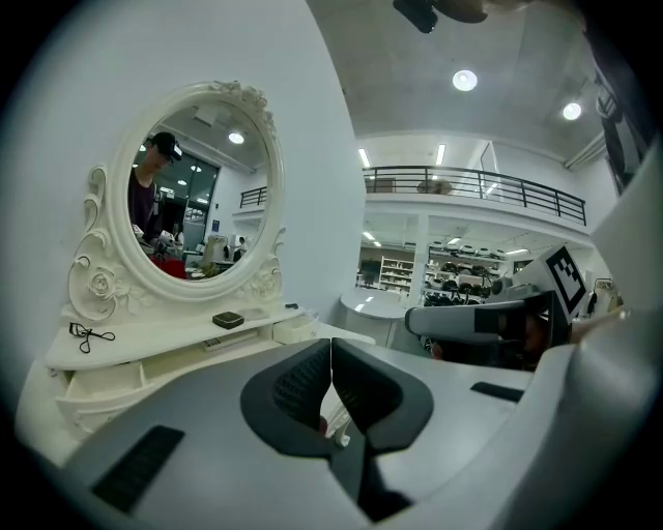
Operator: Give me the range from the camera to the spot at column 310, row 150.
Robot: 2.4ft
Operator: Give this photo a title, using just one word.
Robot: Reflection
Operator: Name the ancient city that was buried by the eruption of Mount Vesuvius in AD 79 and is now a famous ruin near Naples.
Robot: Pompeii
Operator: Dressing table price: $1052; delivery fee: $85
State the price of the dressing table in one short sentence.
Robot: The dressing table costs $1052.
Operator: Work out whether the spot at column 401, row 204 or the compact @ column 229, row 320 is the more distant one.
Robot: the spot at column 401, row 204
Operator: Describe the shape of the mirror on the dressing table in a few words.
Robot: Rounded oval
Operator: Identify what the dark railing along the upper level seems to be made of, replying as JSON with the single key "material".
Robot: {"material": "metal"}
